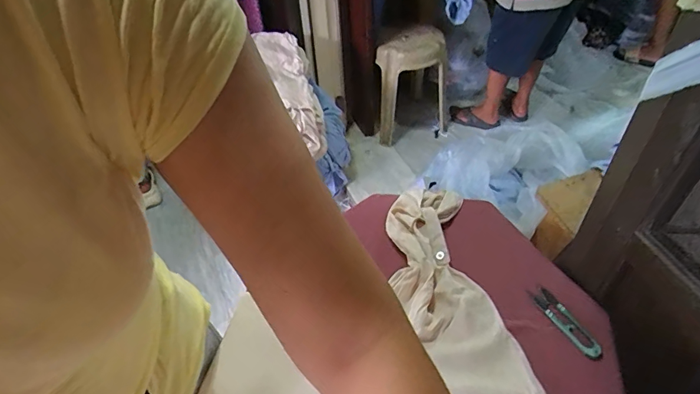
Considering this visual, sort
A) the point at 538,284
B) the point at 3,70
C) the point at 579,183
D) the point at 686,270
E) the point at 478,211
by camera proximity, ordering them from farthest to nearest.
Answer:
the point at 579,183 > the point at 478,211 > the point at 538,284 > the point at 686,270 > the point at 3,70

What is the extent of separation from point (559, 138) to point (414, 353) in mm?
1212

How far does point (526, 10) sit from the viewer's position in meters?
1.51

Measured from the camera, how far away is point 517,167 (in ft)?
4.61

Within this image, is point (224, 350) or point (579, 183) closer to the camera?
point (224, 350)

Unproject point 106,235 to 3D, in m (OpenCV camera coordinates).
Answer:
(-0.129, 0.020, 0.225)

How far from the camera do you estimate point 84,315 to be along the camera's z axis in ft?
0.76

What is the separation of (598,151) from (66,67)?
1.37 metres

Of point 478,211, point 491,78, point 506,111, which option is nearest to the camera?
point 478,211

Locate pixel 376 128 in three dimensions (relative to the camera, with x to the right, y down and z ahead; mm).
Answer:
(119, -302, 1883)

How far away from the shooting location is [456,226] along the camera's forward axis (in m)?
0.61

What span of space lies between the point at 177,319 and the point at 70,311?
251 mm

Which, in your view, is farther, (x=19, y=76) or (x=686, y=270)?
(x=686, y=270)

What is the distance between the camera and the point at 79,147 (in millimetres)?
202

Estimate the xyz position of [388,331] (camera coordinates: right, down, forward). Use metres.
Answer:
(0.024, 0.086, 0.270)

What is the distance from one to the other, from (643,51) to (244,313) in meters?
2.56

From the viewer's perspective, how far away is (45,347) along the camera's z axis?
0.22 m

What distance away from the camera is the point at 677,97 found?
33.1 cm

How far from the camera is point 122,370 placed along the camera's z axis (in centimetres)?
34.9

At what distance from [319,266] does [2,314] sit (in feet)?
0.49

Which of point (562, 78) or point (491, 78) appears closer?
point (491, 78)

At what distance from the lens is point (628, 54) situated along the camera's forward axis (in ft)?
7.54

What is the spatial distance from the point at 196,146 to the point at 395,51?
1.54 metres
